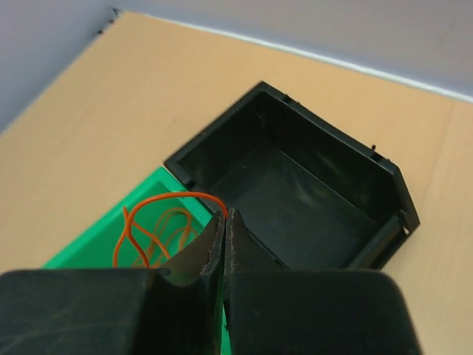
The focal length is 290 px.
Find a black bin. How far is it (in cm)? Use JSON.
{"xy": [324, 203], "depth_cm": 28.7}
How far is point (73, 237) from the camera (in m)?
0.315
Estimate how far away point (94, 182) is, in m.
0.344
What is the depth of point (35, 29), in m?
0.425
